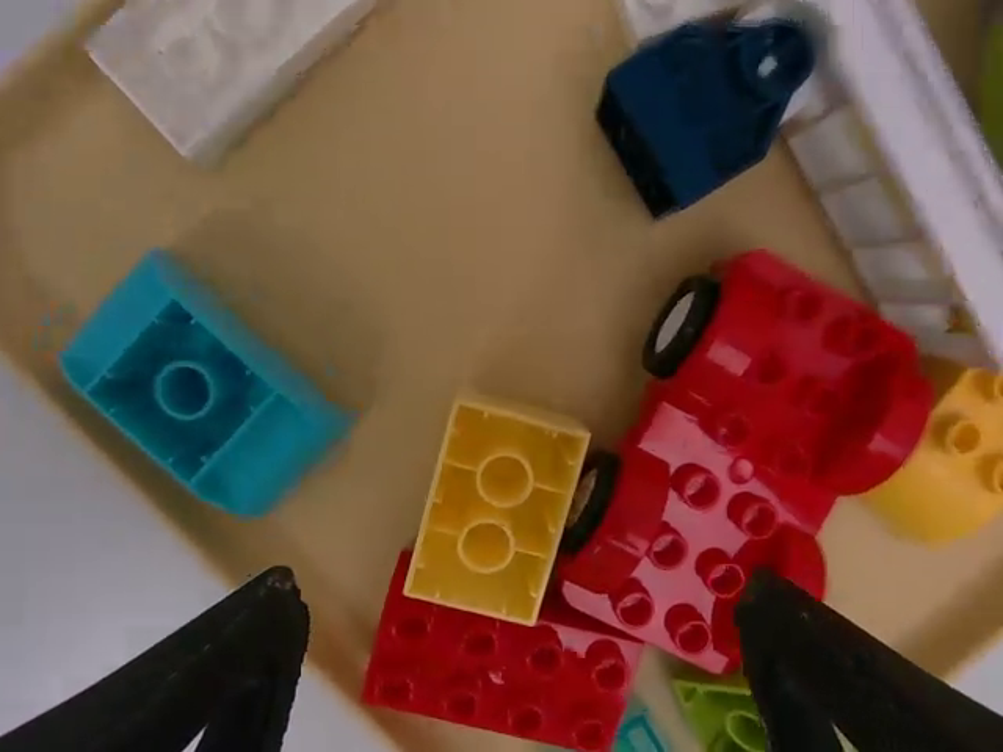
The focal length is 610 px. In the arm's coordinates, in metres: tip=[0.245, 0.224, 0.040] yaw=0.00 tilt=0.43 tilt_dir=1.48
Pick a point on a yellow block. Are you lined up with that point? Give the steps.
Yellow block: at (510, 458)
Spot straight below the gripper: (509, 524)
Gap right in the picture ≈ 0.001 m
Gap up in the picture ≈ 0.015 m
Picture right, in the arm's axes = (cos(yaw), sin(yaw)) = (cos(0.00), sin(0.00)) = (1.000, 0.000)
Picture up, in the arm's axes = (-sin(yaw), cos(yaw)) = (0.000, 1.000)
Move = gap right × picture right + gap up × picture up = 0.001 × (1.000, 0.000) + 0.015 × (0.000, 1.000) = (0.001, 0.015) m
New position = tip + move = (0.245, 0.224) + (0.001, 0.015) = (0.246, 0.239) m
Distance to move = √(0.001² + 0.015²) = 0.015 m
Lined up (within 0.02 m)? 0.015 < 0.02, so yes
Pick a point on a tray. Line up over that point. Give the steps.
Tray: at (430, 227)
Spot straight below the gripper: (509, 524)
Gap right in the picture ≈ -0.019 m
Gap up in the picture ≈ 0.072 m
Picture right, in the arm's axes = (cos(yaw), sin(yaw)) = (cos(0.00), sin(0.00)) = (1.000, 0.000)
Picture up, in the arm's axes = (-sin(yaw), cos(yaw)) = (0.000, 1.000)
Move = gap right × picture right + gap up × picture up = -0.019 × (1.000, 0.000) + 0.072 × (0.000, 1.000) = (-0.019, 0.072) m
New position = tip + move = (0.245, 0.224) + (-0.019, 0.072) = (0.226, 0.296) m
Distance to move = √((-0.019)² + 0.072²) = 0.074 m
Lined up already (within 0.02 m)? 0.074 ≥ 0.02, so no
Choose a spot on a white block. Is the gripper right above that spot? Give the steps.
White block: at (204, 66)
Spot straight below the gripper: (509, 524)
Gap right in the picture ≈ -0.070 m
Gap up in the picture ≈ 0.106 m
Picture right, in the arm's axes = (cos(yaw), sin(yaw)) = (cos(0.00), sin(0.00)) = (1.000, 0.000)
Picture up, in the arm's axes = (-sin(yaw), cos(yaw)) = (0.000, 1.000)
Move = gap right × picture right + gap up × picture up = -0.070 × (1.000, 0.000) + 0.106 × (0.000, 1.000) = (-0.070, 0.106) m
New position = tip + move = (0.245, 0.224) + (-0.070, 0.106) = (0.175, 0.330) m
Distance to move = √((-0.070)² + 0.106²) = 0.127 m
Lined up (within 0.02 m)? 0.127 ≥ 0.02, so no
